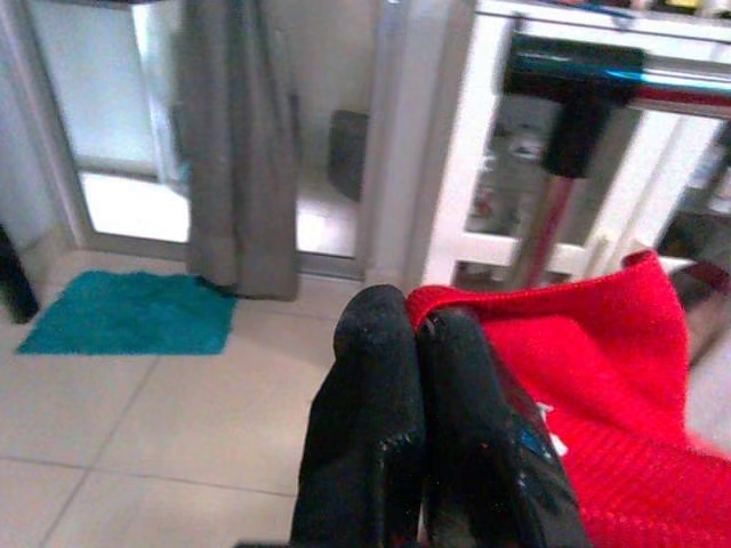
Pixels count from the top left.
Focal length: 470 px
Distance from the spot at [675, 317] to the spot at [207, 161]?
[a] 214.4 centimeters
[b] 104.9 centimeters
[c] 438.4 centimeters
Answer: [b]
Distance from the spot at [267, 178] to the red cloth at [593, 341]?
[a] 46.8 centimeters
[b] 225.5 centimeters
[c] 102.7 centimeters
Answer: [c]
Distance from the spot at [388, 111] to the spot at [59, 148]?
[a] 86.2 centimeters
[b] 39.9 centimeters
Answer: [a]
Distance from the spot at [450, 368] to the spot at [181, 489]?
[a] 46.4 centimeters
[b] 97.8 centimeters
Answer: [b]
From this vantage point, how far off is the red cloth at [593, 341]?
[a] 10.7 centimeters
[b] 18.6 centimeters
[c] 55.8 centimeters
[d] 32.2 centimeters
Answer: [a]
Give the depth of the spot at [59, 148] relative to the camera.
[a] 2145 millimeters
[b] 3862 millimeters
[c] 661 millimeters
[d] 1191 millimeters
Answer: [d]
